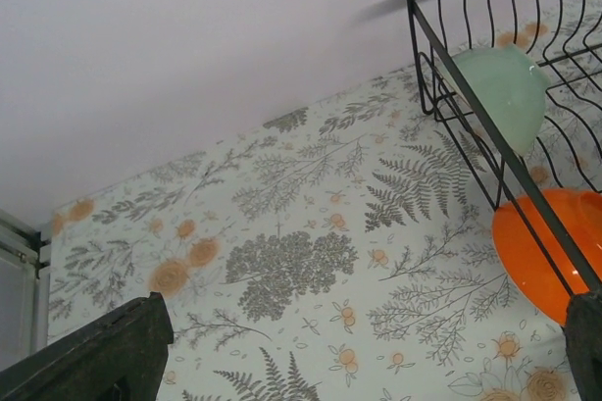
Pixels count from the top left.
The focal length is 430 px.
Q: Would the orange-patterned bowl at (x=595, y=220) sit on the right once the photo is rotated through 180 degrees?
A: No.
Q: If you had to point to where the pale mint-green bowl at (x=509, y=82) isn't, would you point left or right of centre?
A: Left.
